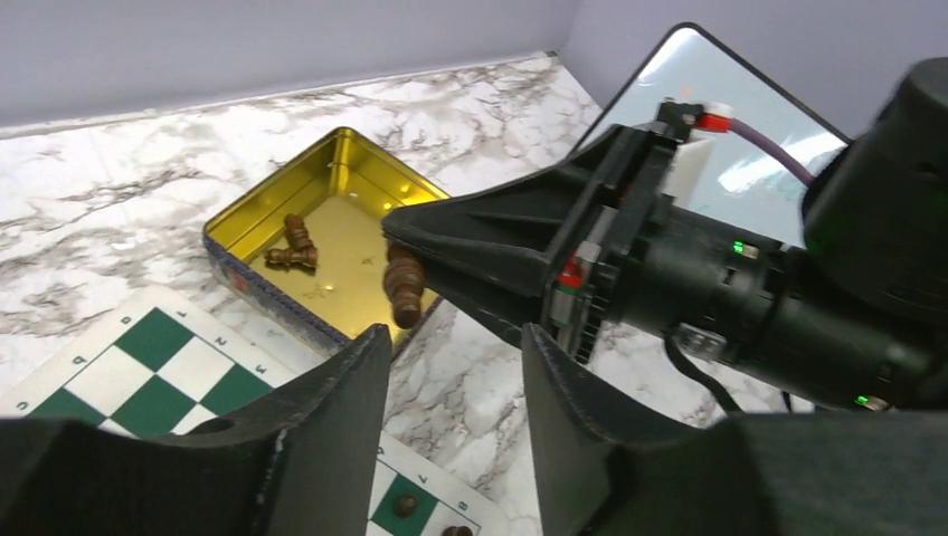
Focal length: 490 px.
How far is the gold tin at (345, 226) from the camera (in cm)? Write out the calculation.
True size: about 18.0 cm
Endpoints: (278, 322), (395, 157)
Size in pixels = sqrt((395 - 278)^2 + (322 - 157)^2) = 202 px
Distance = focal length * true size / size in pixels = 490 * 18.0 / 202 = 43.7 cm
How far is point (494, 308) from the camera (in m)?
0.217
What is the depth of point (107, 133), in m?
0.424
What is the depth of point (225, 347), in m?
0.364
